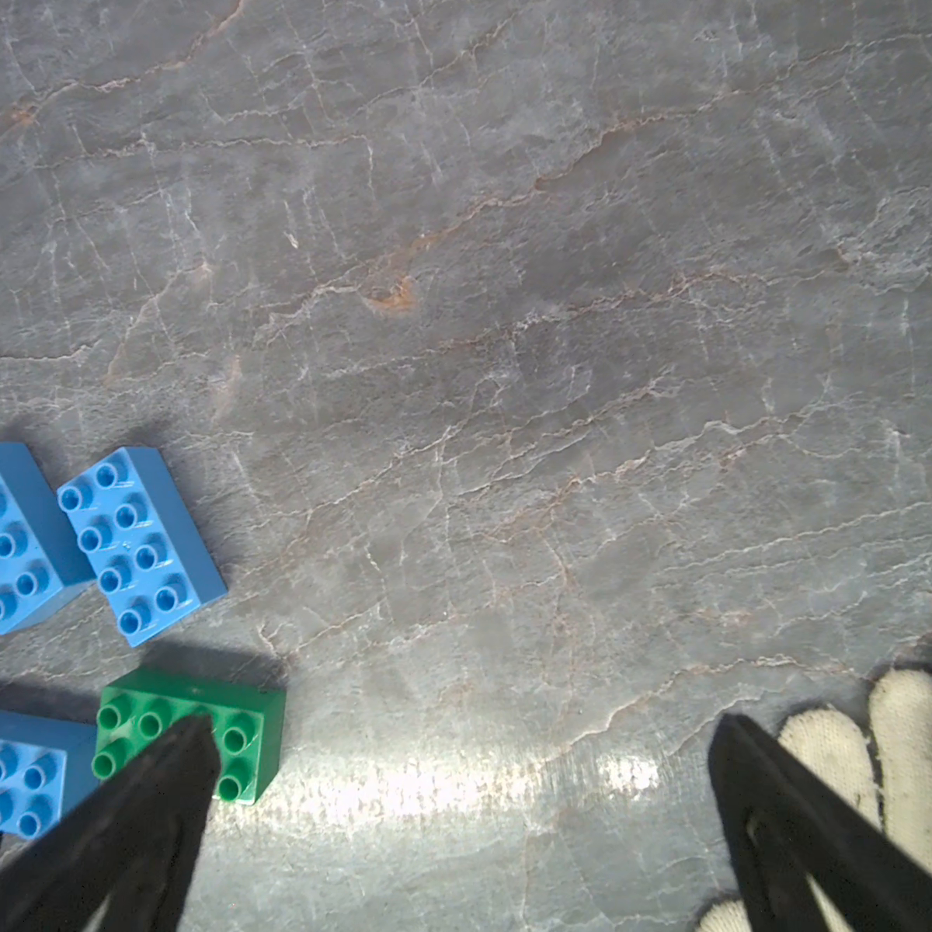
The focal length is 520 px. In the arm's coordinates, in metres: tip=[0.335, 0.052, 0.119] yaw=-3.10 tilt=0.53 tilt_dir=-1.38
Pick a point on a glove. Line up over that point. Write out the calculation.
Glove: pixel (839, 751)
Spot straight below the gripper: (485, 611)
Error right in the picture ≈ 0.125 m
Error up in the picture ≈ -0.043 m
Picture right, in the arm's axes = (cos(yaw), sin(yaw)) = (cos(-3.10), sin(-3.10)) = (-0.999, -0.042)
Picture up, in the arm's axes = (-sin(yaw), cos(yaw)) = (0.042, -0.999)
Move = error right × picture right + error up × picture up = 0.125 × (-0.999, -0.042) + (-0.043) × (0.042, -0.999) = (-0.127, 0.038) m
Goal = tip + move = (0.335, 0.052) + (-0.127, 0.038) = (0.208, 0.090) m
Length of the move = √((-0.127)² + 0.038²) = 0.133 m
Lined up already (within 0.02 m)? 0.133 ≥ 0.02, so no
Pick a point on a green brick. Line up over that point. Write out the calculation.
Green brick: pixel (249, 728)
Spot straight below the gripper: (485, 611)
Error right in the picture ≈ -0.085 m
Error up in the picture ≈ -0.038 m
Picture right, in the arm's axes = (cos(yaw), sin(yaw)) = (cos(-3.10), sin(-3.10)) = (-0.999, -0.042)
Picture up, in the arm's axes = (-sin(yaw), cos(yaw)) = (0.042, -0.999)
Move = error right × picture right + error up × picture up = -0.085 × (-0.999, -0.042) + (-0.038) × (0.042, -0.999) = (0.083, 0.042) m
Goal = tip + move = (0.335, 0.052) + (0.083, 0.042) = (0.418, 0.094) m
Length of the move = √(0.083² + 0.042²) = 0.093 m
Lined up already (within 0.02 m)? 0.093 ≥ 0.02, so no
